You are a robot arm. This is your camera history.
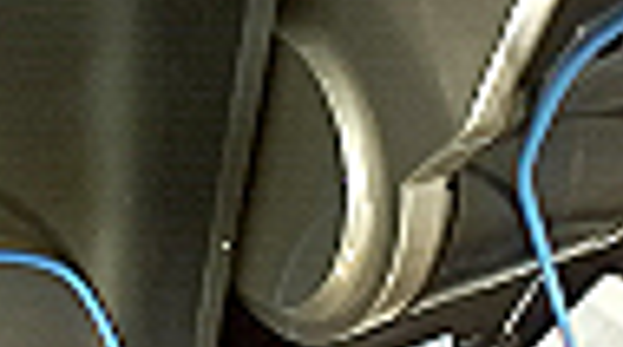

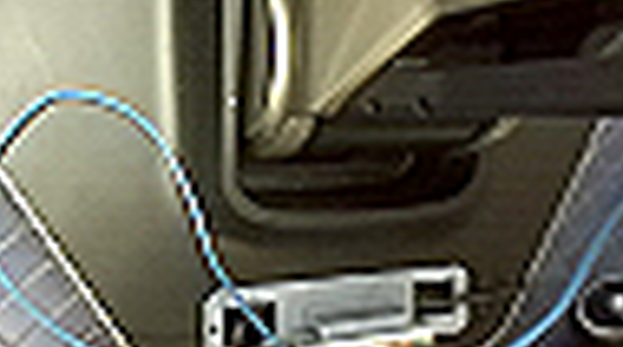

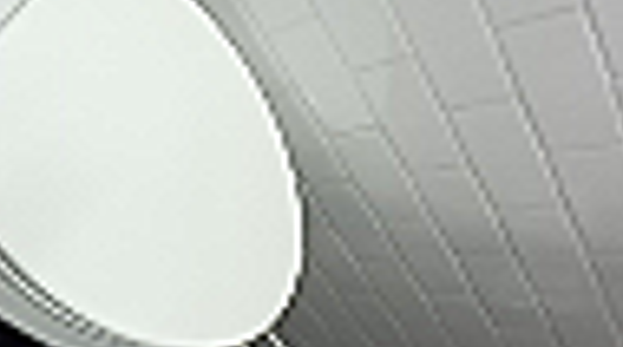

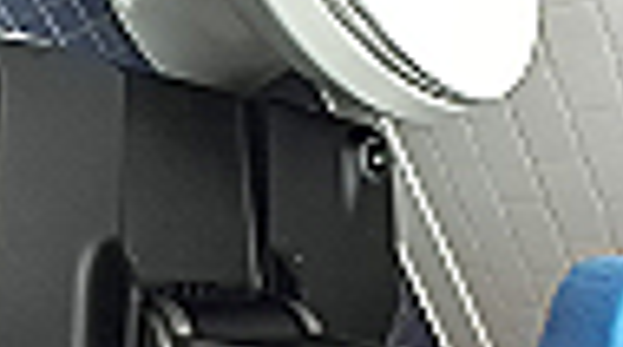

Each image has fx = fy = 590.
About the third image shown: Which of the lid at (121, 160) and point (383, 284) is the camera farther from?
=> That would be point (383, 284).
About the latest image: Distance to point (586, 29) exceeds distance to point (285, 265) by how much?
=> It's 14.0 centimeters farther away.
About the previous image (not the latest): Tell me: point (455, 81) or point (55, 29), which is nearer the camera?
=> The closer one is point (55, 29).
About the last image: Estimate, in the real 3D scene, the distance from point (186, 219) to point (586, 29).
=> Somewhere around 57.8 centimeters.
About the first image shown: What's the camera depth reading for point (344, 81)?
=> Looks like 17.2 centimeters.
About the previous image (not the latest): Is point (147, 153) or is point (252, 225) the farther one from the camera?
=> Point (252, 225) is the farther one.
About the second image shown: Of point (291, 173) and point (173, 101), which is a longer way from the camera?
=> Point (291, 173), by depth.
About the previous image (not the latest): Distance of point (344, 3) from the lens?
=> 62.2 centimeters from the camera.
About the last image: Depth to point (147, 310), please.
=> 50.7 centimeters from the camera.
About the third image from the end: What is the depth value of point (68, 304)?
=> It's about 67.8 centimeters away.
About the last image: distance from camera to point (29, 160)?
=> The depth is 50.4 centimeters.
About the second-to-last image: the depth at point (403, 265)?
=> The camera is 88.3 centimeters from point (403, 265).
